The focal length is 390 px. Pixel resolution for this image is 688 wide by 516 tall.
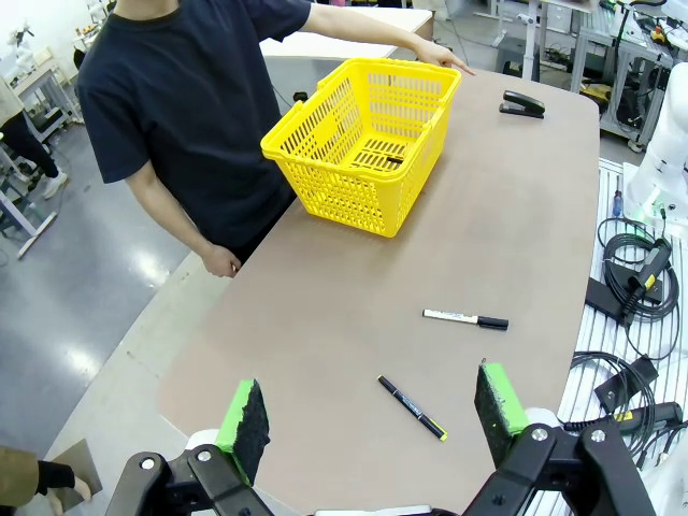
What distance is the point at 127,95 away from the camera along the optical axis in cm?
52.0

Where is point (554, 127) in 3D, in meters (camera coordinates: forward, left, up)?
(0.834, -0.528, 0.336)

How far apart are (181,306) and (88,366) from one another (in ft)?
2.145

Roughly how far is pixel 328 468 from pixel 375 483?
0.070 m

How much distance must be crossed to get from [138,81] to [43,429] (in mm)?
2024

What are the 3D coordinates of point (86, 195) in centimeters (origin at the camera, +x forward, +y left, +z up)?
(262.7, 206.0, 53.7)

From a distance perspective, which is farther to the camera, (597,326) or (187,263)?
(187,263)

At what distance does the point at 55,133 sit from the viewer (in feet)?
11.836

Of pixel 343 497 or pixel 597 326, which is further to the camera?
pixel 597 326

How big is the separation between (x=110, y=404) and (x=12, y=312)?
4.561 feet

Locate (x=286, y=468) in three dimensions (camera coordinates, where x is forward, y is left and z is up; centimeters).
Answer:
(49.8, 8.0, -29.4)

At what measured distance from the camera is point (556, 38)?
9.064ft

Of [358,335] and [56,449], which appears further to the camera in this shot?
[56,449]

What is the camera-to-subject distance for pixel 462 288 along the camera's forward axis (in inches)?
24.56

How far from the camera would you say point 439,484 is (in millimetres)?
454

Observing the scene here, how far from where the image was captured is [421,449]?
0.487m

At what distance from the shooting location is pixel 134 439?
4.666 feet

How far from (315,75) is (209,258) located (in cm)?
99.7

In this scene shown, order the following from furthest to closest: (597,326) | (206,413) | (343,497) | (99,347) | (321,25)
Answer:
(99,347)
(321,25)
(597,326)
(206,413)
(343,497)

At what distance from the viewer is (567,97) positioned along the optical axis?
2.977ft

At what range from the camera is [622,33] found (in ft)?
4.943

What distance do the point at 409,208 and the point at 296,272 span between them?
0.236 m

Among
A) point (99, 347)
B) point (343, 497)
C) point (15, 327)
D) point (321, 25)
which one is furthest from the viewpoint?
point (15, 327)
